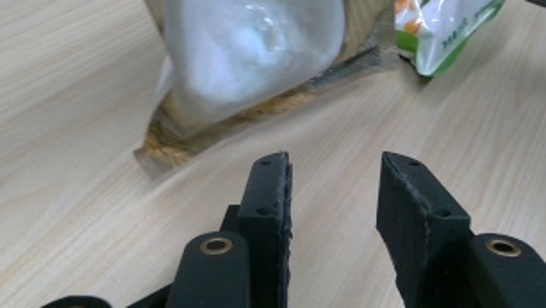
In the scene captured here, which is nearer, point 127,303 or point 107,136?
point 127,303

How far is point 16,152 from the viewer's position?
0.647ft

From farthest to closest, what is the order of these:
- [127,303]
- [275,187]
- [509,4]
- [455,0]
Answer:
1. [509,4]
2. [455,0]
3. [127,303]
4. [275,187]

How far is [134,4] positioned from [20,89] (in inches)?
4.08

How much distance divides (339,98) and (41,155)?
16.3 centimetres

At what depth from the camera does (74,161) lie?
196 millimetres

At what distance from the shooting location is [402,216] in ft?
0.28

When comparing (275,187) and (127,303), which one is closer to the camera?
(275,187)

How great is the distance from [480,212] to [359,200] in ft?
0.21

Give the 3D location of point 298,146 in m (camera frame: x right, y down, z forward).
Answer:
(0.014, -0.004, 0.210)

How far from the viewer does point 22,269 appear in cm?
16.0

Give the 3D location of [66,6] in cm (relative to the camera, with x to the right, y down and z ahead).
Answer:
(-14.2, -10.2, 27.9)

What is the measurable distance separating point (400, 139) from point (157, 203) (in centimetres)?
13.5

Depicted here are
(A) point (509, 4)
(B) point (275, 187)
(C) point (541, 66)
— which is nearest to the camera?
(B) point (275, 187)

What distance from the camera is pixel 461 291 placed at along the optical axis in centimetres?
7.2

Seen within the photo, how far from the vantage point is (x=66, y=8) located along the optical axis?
0.28m

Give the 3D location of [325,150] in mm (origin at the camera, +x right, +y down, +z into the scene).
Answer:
(29, -2, 210)

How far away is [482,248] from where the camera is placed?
66mm

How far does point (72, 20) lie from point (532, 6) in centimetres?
37.7

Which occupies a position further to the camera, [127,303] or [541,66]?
[541,66]

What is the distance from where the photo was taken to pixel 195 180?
0.19 meters

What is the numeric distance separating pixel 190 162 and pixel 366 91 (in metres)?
0.12

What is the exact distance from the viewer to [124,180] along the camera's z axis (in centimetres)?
19.0
